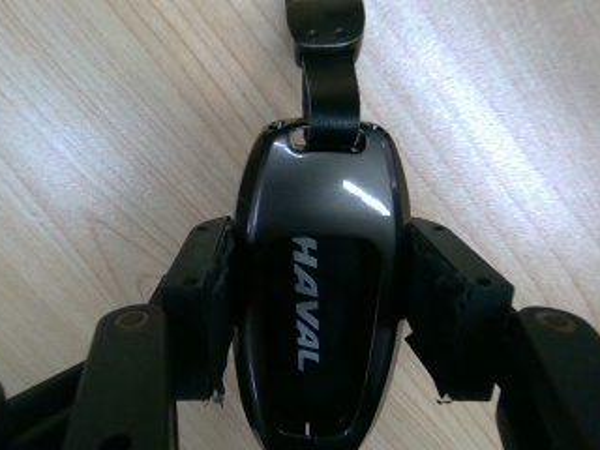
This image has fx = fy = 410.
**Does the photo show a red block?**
no

**In this picture, how far from the camera is the glossy black car key fob? Use cm. A rough figure will do. Answer in a sentence. Write "NOT_FOUND" for anything that's not in the picture.**
From the viewpoint of this photo, the glossy black car key fob is 8 centimeters away.

**Give me the difference in range between the surface at <445, 171> and the surface at <186, 392>, the first being farther. Use cm. A rough figure will do. Answer in a sentence.**
The surface at <445, 171> sits deeper in the scene than the surface at <186, 392>, by 6 centimeters.

